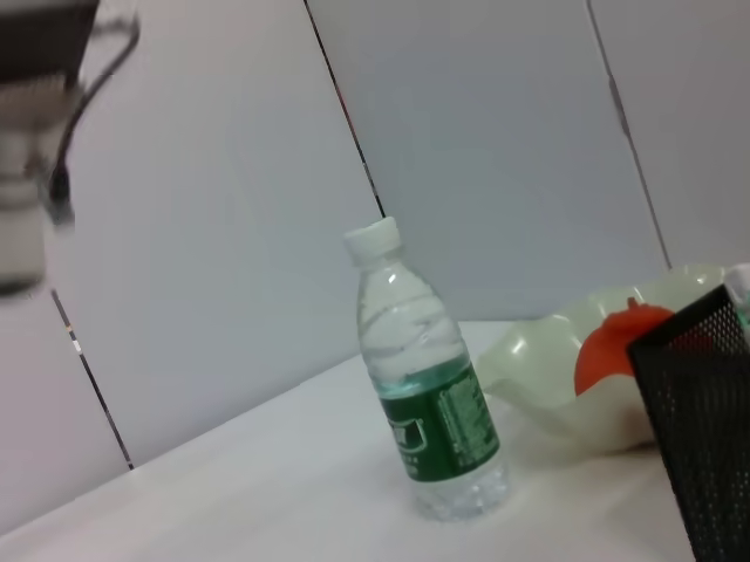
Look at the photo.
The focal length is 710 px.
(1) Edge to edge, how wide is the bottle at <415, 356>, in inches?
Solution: Around 2.3 inches
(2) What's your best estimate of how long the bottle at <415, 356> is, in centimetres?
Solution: Around 18.1 centimetres
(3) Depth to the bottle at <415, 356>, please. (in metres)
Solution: Around 0.405 metres
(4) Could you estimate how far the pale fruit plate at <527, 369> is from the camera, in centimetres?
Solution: Around 53.4 centimetres
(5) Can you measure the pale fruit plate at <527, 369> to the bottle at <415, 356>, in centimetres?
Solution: Around 15.9 centimetres
